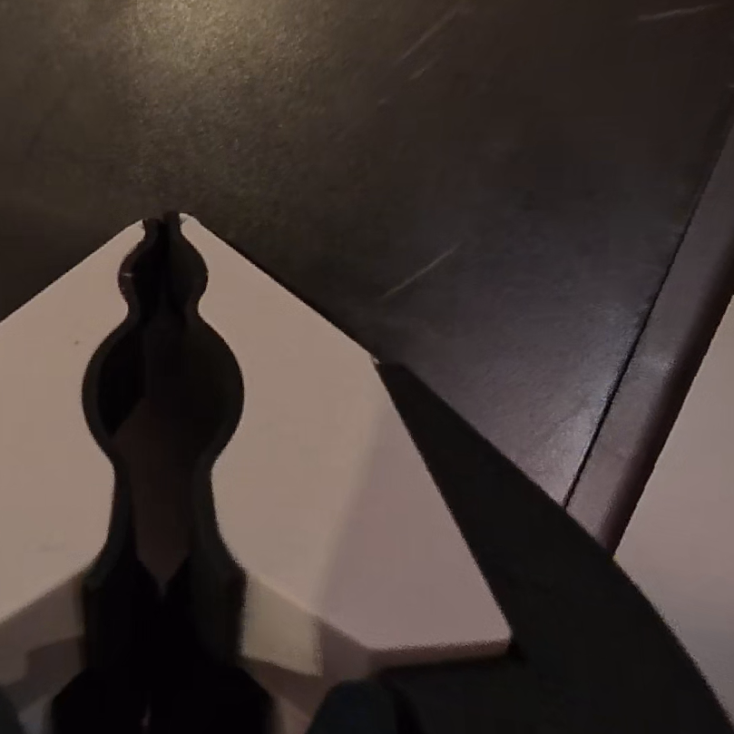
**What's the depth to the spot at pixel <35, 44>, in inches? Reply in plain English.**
In this image, the depth of the spot at pixel <35, 44> is roughly 5.3 in.

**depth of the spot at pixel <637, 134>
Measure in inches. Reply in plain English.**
The spot at pixel <637, 134> appears at a camera distance of 5.6 in.

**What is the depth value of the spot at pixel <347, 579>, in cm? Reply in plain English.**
The estimated depth of the spot at pixel <347, 579> from the camera is 7.4 cm.

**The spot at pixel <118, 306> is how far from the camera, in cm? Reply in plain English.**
The depth of the spot at pixel <118, 306> is 10.1 cm.

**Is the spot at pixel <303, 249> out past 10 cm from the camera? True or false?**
True

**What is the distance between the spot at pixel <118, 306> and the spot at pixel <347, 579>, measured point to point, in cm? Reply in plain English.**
The spot at pixel <347, 579> lies at a distance from the spot at pixel <118, 306> of about 5.3 cm.

